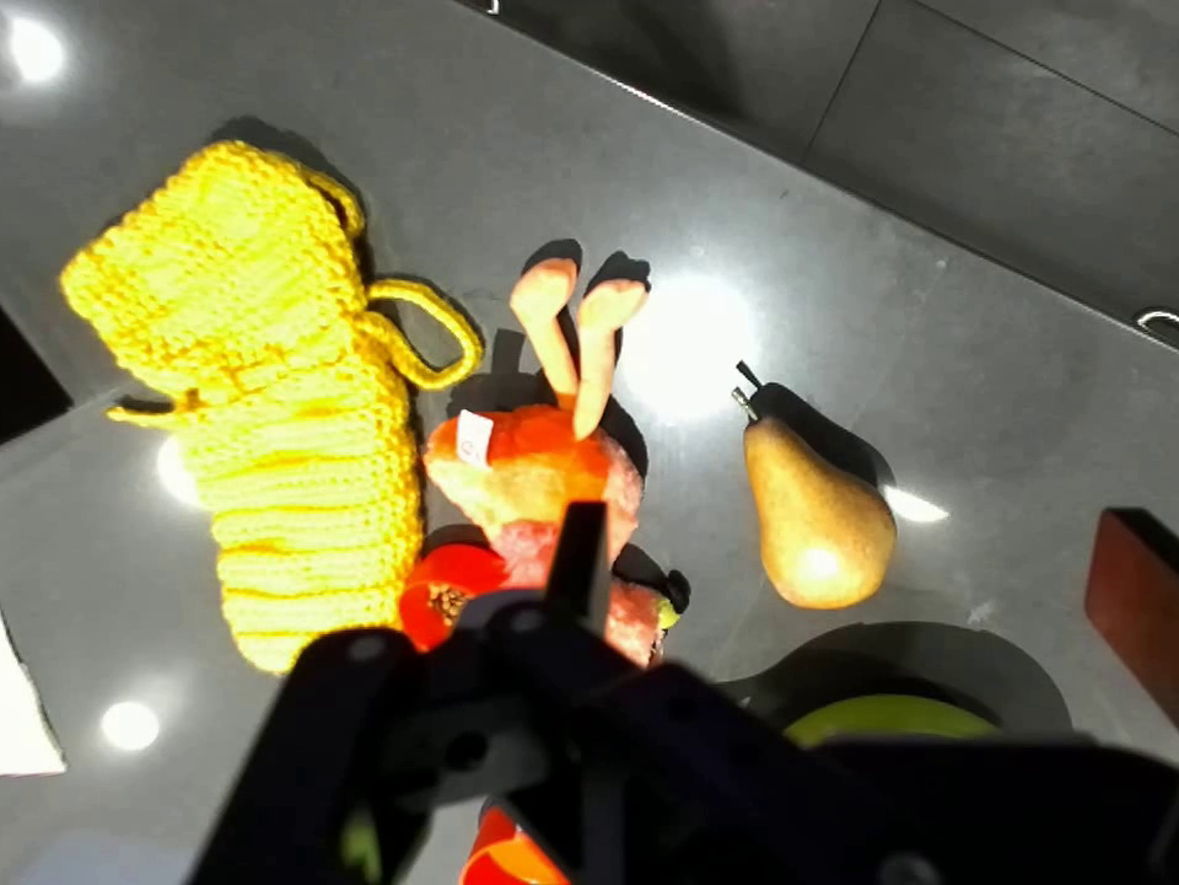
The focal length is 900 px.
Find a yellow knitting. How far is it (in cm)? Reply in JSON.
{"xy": [295, 467], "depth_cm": 45.9}
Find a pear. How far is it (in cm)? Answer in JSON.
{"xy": [818, 521], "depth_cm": 42.1}
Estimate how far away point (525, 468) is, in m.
0.420
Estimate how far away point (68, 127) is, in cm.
43.4
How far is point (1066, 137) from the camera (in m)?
1.287
